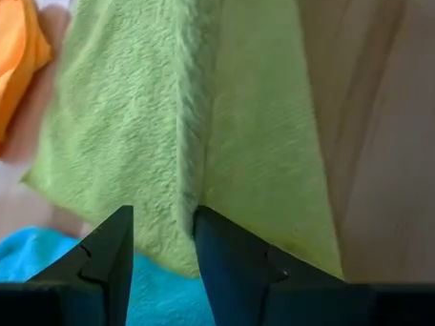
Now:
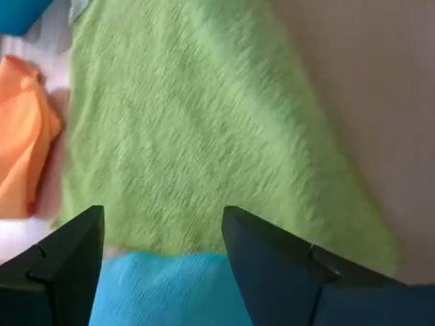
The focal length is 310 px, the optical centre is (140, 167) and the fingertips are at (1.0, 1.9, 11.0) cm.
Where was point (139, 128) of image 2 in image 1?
[162, 90]
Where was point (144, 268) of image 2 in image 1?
[147, 283]
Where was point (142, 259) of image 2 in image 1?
[146, 271]
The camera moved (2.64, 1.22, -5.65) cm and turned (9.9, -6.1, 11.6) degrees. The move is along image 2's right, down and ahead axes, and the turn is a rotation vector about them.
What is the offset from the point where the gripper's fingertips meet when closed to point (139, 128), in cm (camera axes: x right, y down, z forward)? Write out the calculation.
In image 1: (162, 90)
Lens distortion: small
Without the rotation = (162, 90) rotated by (-9.9, 6.1, -11.6) degrees = (184, 138)
Parallax in x = 184 - 139 = 45 px
Pixels from centre = 184 - 140 = 44 px
Depth = (focal length * move right - pixels from centre * move ahead) / parallax = (310 * 2.64 - 44 * (-5.65)) / 45 = (818.4 - (-248.6)) / 45 = 1067 / 45 = 23.7 cm
Right of the camera = (x - centre x) * depth / focal length = (139 - 140) * 23.7 / 310 = -0.1 cm
Down from the camera = (y - centre y) * depth / focal length = (128 - 167) * 23.7 / 310 = -3.0 cm
Offset = (right, down, depth) - fingertips = (-0.1, -3.0, 23.7) - (1.0, 1.9, 11.0) = (-1.1, -4.9, 12.7) cm
Between the fingers? no
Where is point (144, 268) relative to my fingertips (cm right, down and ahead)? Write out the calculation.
In image 1: (147, 283)
Lens distortion: small
Without the rotation = (147, 283) rotated by (-9.9, 6.1, -11.6) degrees = (213, 343)
Parallax in y = 343 - 268 = 75 px
Pixels from centre = 343 - 167 = 176 px
Depth = (focal length * move down - pixels from centre * move ahead) / parallax = (310 * 1.22 - 176 * (-5.65)) / 75 = (378.2 - (-994.4)) / 75 = 1372.6 / 75 = 18.3 cm
Right of the camera = (x - centre x) * depth / focal length = (144 - 140) * 18.3 / 310 = 0.2 cm
Down from the camera = (y - centre y) * depth / focal length = (268 - 167) * 18.3 / 310 = 6.0 cm
Offset = (right, down, depth) - fingertips = (0.2, 6.0, 18.3) - (1.0, 1.9, 11.0) = (-0.8, 4.1, 7.3) cm
Between the fingers? no
